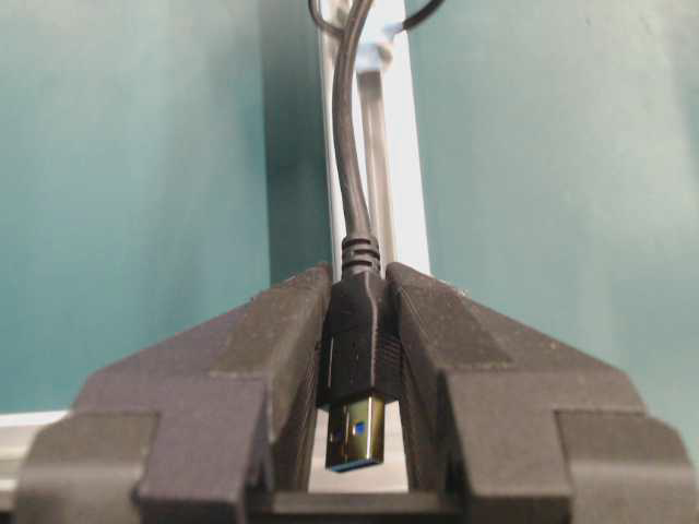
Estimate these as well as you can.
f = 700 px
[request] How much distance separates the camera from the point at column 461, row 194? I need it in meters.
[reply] 0.256 meters
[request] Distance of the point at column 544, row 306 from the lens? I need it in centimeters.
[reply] 24.7 centimeters
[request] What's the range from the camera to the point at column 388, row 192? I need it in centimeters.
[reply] 22.5 centimeters
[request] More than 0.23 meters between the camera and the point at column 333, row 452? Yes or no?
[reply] no
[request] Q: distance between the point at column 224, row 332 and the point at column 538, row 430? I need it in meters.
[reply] 0.047 meters
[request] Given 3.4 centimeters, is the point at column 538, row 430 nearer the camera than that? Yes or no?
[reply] no
